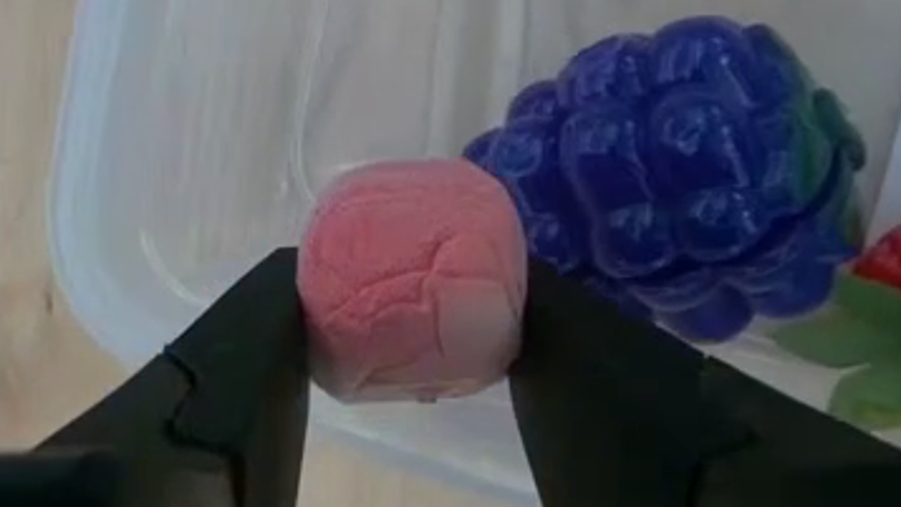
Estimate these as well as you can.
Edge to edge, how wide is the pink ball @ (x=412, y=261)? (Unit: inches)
about 1 inch
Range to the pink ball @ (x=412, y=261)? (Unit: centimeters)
about 9 centimeters
